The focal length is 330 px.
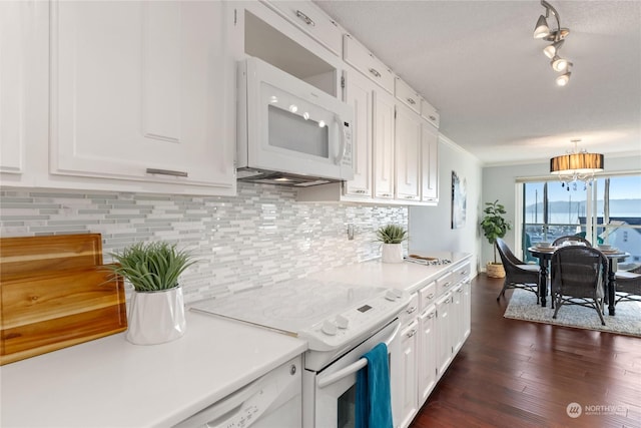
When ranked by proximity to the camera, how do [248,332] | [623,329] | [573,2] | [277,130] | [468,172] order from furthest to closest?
[468,172], [623,329], [573,2], [277,130], [248,332]

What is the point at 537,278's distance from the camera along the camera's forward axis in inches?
179

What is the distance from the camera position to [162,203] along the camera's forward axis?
51.1 inches

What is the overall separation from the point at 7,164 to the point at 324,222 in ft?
5.44

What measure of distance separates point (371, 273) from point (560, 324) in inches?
121

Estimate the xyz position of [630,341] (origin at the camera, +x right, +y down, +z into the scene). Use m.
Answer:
(3.11, 1.28, 3.33)

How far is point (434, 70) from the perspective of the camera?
2.44 m

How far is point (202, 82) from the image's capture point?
1100 mm

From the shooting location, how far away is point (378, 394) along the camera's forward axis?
1245 mm

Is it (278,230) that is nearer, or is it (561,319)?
(278,230)

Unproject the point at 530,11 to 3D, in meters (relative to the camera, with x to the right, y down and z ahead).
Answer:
(1.08, -1.04, 1.71)

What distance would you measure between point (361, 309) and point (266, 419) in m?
0.57

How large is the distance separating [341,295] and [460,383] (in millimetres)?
1615

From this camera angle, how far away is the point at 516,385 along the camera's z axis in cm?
247

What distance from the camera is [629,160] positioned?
5770 millimetres

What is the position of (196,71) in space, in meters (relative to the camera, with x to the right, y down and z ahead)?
(-0.40, -0.46, 1.08)

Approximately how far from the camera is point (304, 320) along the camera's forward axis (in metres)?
1.18

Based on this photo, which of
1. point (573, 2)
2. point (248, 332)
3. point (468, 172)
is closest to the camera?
point (248, 332)

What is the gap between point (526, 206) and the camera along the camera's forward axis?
6.90 m

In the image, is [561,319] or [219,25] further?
[561,319]

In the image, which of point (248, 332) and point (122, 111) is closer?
point (122, 111)

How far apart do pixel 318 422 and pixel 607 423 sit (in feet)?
7.04

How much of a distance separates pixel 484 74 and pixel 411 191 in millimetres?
1025
